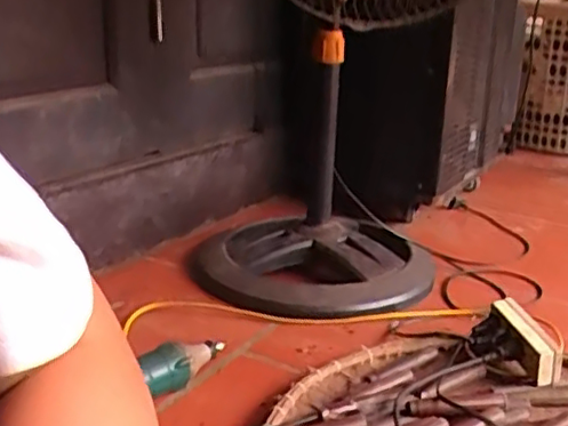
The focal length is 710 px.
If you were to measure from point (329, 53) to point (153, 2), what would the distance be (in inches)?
13.39

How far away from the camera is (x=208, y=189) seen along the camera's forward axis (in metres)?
1.368

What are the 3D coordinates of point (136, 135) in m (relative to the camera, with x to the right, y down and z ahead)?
(-0.250, -0.132, 1.216)

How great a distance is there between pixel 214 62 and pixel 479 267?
2.062 ft

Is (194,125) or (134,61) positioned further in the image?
(194,125)

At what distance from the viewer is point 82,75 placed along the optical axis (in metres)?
1.154

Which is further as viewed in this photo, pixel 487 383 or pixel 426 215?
pixel 426 215

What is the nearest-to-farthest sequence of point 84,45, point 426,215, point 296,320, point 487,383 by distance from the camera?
point 487,383 → point 296,320 → point 84,45 → point 426,215

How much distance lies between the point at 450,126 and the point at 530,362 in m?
0.630

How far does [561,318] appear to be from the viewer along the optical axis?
1085mm

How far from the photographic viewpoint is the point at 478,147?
1576mm

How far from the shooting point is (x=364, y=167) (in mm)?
1307

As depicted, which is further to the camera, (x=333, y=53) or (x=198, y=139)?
(x=198, y=139)

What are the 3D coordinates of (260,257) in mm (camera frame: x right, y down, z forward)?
(-39, 73, 1158)

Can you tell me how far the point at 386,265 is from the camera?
3.681ft

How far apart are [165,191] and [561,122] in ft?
4.248

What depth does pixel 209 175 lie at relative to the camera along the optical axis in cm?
139.6

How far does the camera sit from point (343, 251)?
45.44 inches

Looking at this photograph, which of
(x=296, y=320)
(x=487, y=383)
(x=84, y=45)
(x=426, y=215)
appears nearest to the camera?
(x=487, y=383)

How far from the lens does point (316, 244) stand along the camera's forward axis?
1.166 m

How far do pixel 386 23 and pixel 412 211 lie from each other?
0.493 m

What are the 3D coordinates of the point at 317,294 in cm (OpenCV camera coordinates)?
(4.8, 11.8, 103.1)

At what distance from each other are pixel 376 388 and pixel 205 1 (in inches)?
33.41
